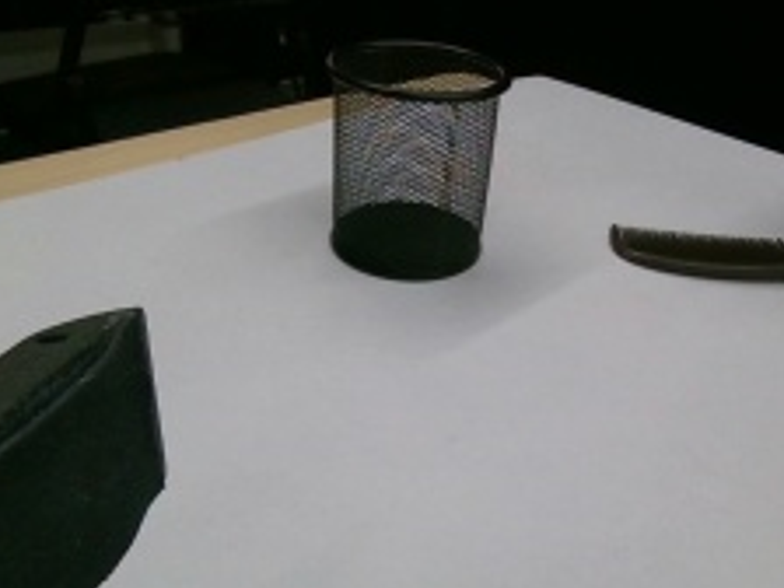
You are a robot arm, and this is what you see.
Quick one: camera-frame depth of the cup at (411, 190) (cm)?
36.5 cm
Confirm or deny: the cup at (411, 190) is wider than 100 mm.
nope
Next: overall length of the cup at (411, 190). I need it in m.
0.126 m
